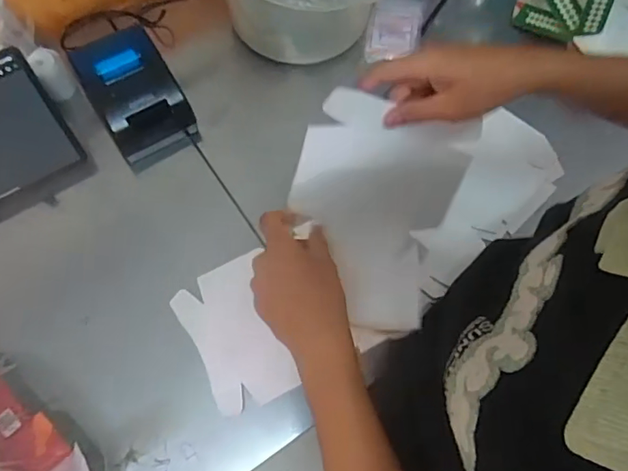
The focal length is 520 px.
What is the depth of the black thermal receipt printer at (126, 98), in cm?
72.4
